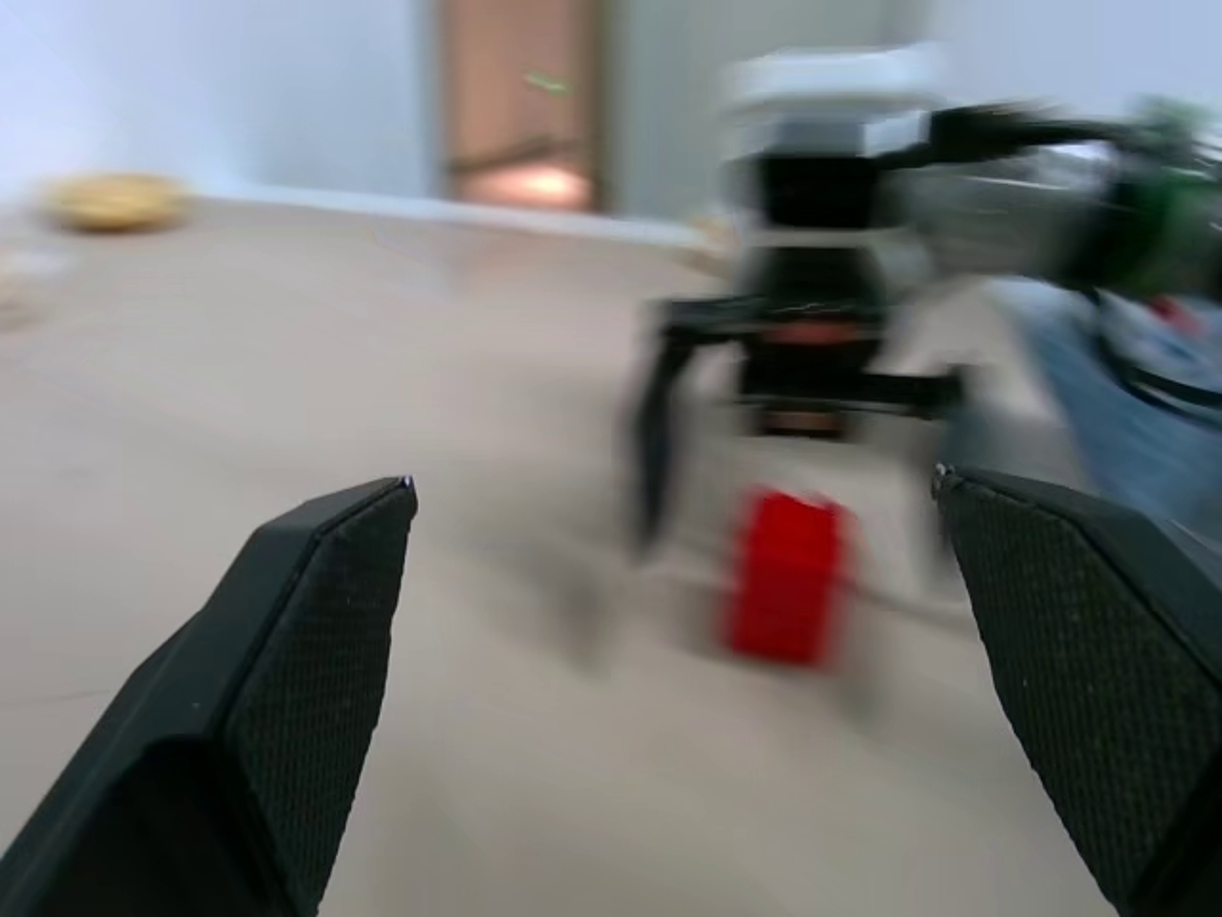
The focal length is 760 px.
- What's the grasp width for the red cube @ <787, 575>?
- Measured across, the red cube @ <787, 575> comes to 2.8 centimetres.
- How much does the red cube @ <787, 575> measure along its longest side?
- Judging from the image, the red cube @ <787, 575> is about 4.8 centimetres long.
